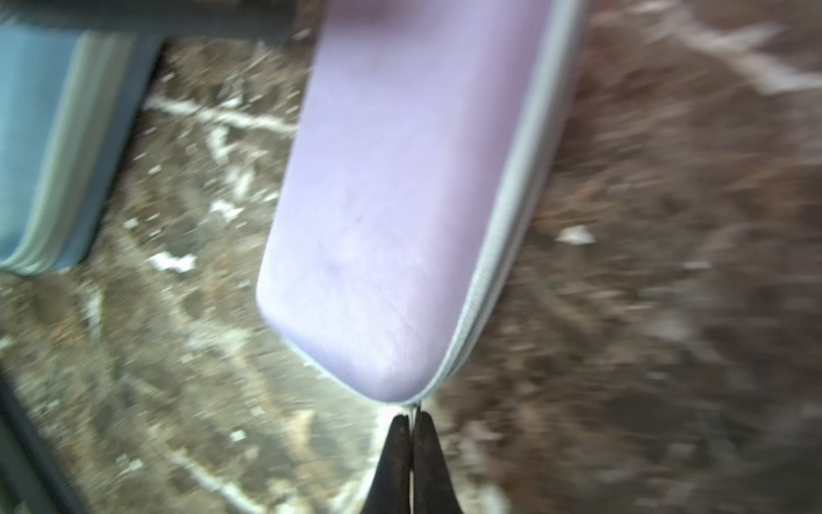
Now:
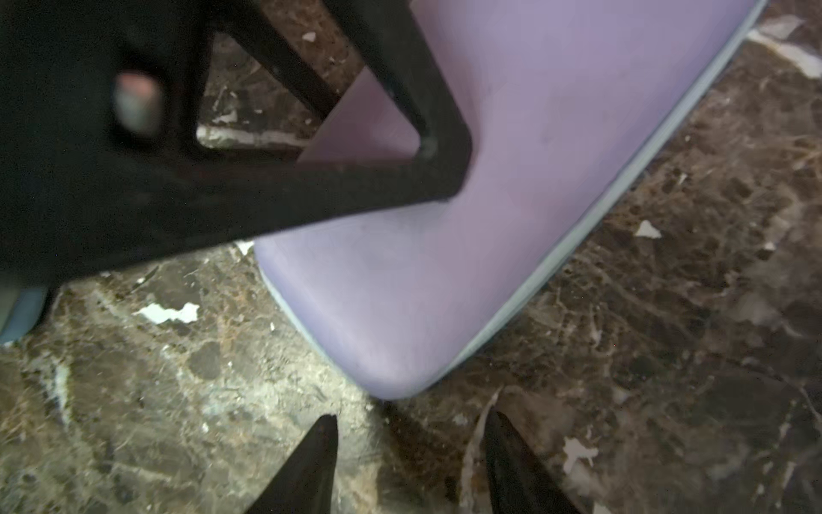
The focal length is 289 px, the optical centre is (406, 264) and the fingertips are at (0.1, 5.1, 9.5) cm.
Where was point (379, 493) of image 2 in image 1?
[311, 435]
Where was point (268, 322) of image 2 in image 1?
[243, 278]
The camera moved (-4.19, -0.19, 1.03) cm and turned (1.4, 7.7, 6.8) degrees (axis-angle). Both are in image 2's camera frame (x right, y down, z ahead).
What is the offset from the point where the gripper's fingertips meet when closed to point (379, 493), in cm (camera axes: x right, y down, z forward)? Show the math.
Match in image 1: (311, 435)
Lens distortion: small
Without the rotation = (311, 435) rotated by (-1.4, -7.7, -6.8) degrees = (287, 467)
Shift in x = 287 - 379 = -92 px
Pixels from centre = 287 - 406 = -119 px
Depth = (focal length * move right - pixels from centre * move ahead) / shift = (289 * (-4.19) - (-119) * 1.03) / (-92) = (-1210.91 - (-122.57)) / (-92) = -1088.34 / (-92) = 11.8 cm
Right of the camera: about -1.1 cm
Down from the camera: about 8.8 cm
Offset = (right, down, depth) - fingertips = (-1.1, 8.8, 11.8) - (0.1, 5.1, 9.5) = (-1.2, 3.7, 2.3) cm
Would closing now pinch that exact spot? no
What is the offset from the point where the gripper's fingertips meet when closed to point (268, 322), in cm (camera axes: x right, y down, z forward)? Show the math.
Match in image 1: (243, 278)
Lens distortion: small
Without the rotation = (243, 278) rotated by (-1.4, -7.7, -6.8) degrees = (190, 310)
Shift in x = 190 - 268 = -78 px
Pixels from centre = 190 - 406 = -216 px
Depth = (focal length * move right - pixels from centre * move ahead) / shift = (289 * (-4.19) - (-216) * 1.03) / (-78) = (-1210.91 - (-222.48)) / (-78) = -988.43 / (-78) = 12.7 cm
Right of the camera: about -6.1 cm
Down from the camera: about 2.4 cm
Offset = (right, down, depth) - fingertips = (-6.1, 2.4, 12.7) - (0.1, 5.1, 9.5) = (-6.2, -2.7, 3.2) cm
Would closing now pinch that exact spot? no
